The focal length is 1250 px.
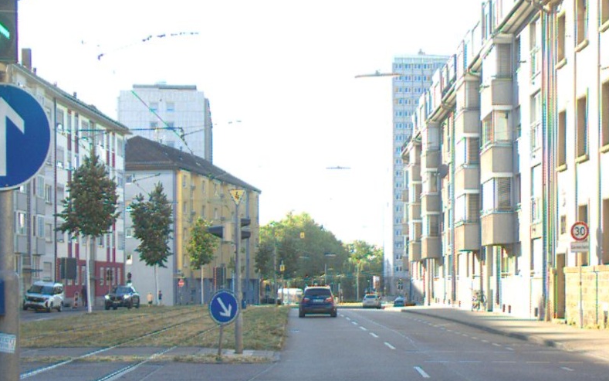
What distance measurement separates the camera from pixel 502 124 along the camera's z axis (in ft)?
187

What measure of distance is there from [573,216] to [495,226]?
1159cm

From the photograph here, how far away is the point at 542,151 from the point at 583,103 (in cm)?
528

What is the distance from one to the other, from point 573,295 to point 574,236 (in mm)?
3329

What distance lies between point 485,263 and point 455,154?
44.9ft

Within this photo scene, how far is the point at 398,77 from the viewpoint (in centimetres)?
4292

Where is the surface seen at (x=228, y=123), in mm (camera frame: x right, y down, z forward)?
(-2200, -1833, 36205)

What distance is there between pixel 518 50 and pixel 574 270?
43.6 ft

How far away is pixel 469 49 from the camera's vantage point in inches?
2650

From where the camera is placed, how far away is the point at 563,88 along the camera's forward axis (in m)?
44.3

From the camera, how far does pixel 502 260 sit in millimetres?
56724

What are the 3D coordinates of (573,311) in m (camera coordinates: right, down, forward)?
(9.09, 3.89, 41.71)

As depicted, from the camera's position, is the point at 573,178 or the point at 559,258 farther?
the point at 559,258

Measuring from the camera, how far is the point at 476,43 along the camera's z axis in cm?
6616

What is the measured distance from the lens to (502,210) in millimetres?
53674

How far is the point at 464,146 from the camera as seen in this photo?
209ft

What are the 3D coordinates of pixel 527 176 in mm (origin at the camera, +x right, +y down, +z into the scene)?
(8992, -533, 50183)

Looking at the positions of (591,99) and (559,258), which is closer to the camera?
(591,99)

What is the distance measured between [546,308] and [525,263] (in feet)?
15.5

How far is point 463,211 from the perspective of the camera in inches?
2498
